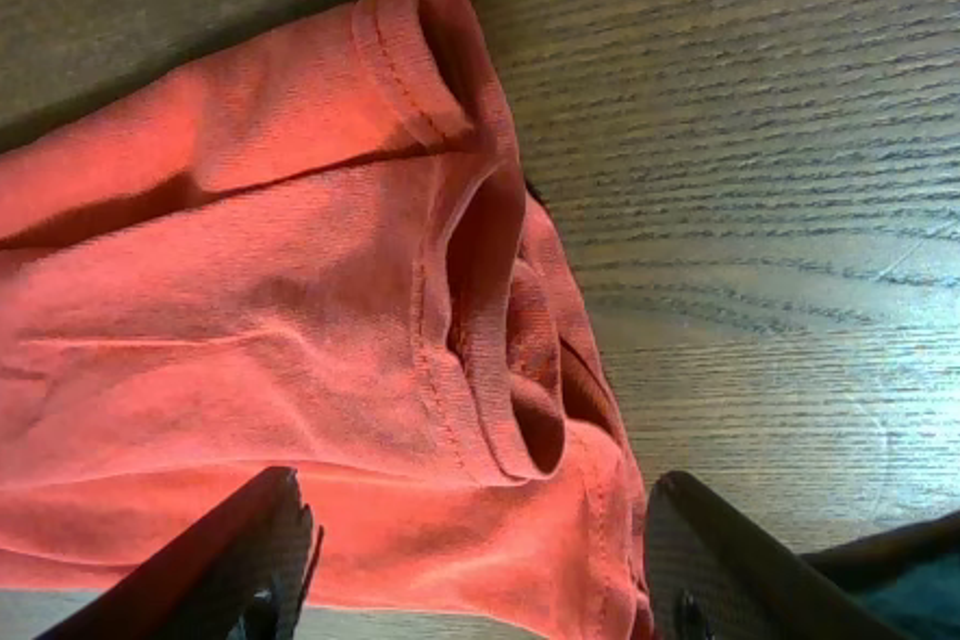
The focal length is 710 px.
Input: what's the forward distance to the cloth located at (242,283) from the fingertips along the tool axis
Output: Roughly 7.3 centimetres.
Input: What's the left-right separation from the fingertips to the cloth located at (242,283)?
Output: 5.4 centimetres left, approximately.
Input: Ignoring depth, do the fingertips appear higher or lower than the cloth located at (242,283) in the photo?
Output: The fingertips are lower in the photo.
